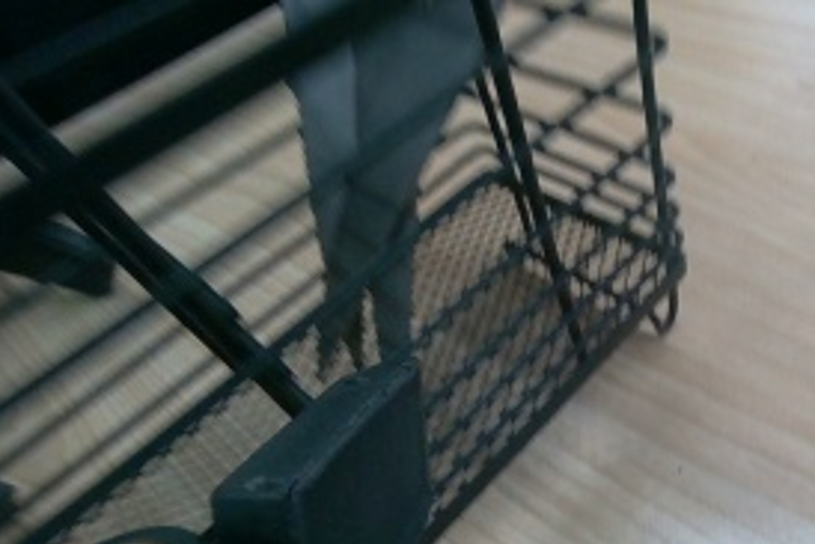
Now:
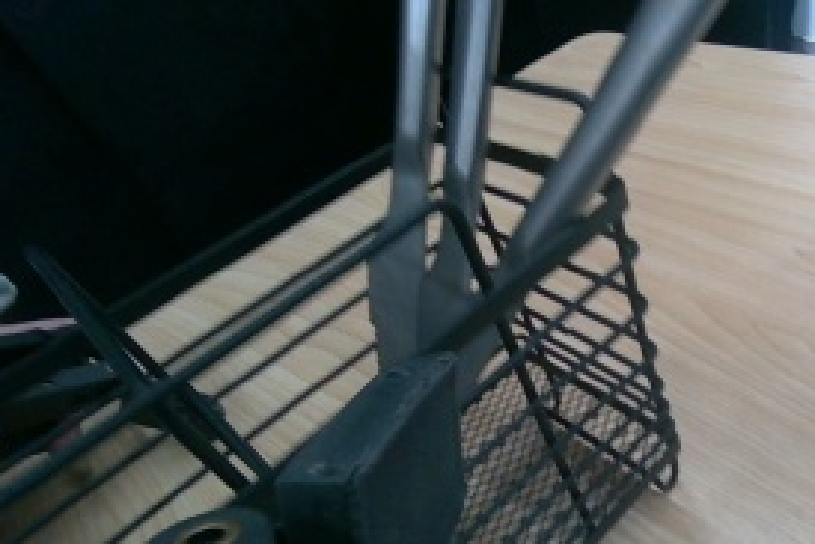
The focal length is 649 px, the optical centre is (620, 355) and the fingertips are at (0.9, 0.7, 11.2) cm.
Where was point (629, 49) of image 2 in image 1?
out of view
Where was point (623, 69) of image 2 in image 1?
out of view
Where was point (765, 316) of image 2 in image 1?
[768, 150]
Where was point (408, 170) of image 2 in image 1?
out of view
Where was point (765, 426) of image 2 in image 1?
[774, 263]
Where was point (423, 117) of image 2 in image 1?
out of view
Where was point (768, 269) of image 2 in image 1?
[768, 101]
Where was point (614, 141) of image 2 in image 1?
out of view
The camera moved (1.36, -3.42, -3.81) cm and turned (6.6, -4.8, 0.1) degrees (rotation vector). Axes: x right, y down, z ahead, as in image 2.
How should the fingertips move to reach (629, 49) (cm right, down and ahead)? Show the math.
In image 1: out of view, so can't triangulate
Depth ~ 12.1 cm
Right of the camera = (x - centre x) * depth / focal length = (629 - 620) * 12.1 / 649 = 0.2 cm
Down from the camera = (y - centre y) * depth / focal length = (49 - 355) * 12.1 / 649 = -5.7 cm
From the fingertips = (right, down, depth) - fingertips = (0.2, -5.7, 12.1) - (0.9, 0.7, 11.2) = (-0.7, -6.4, 0.9) cm
Would the fingertips close on that exact spot? no
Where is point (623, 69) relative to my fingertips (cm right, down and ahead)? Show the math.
In image 1: out of view, so can't triangulate
Depth ~ 12.2 cm
Right of the camera = (x - centre x) * depth / focal length = (623 - 620) * 12.2 / 649 = 0.1 cm
Down from the camera = (y - centre y) * depth / focal length = (69 - 355) * 12.2 / 649 = -5.4 cm
From the fingertips = (right, down, depth) - fingertips = (0.1, -5.4, 12.2) - (0.9, 0.7, 11.2) = (-0.8, -6.1, 1.0) cm
Would the fingertips close on that exact spot? no
